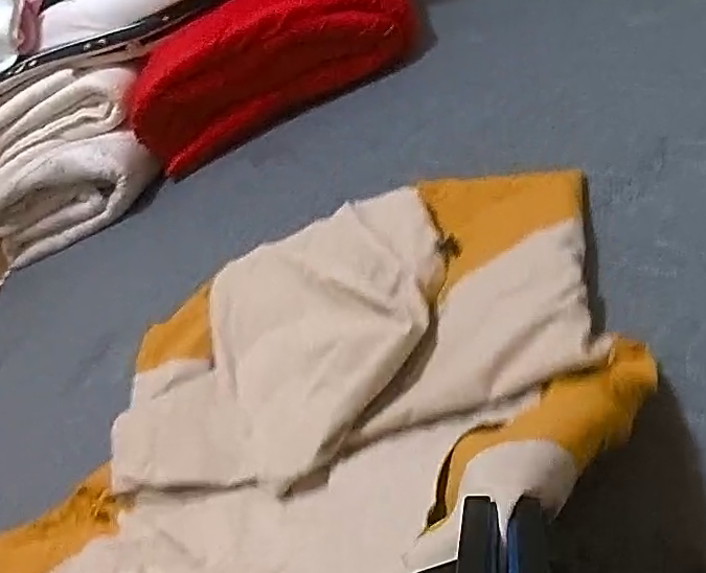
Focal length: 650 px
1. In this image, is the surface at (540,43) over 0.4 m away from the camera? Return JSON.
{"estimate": true}
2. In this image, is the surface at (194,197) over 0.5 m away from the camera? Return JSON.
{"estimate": true}
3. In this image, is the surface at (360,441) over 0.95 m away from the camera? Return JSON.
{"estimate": false}
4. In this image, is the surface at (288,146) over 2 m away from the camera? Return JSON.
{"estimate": false}
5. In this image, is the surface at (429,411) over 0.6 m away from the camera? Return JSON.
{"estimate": false}
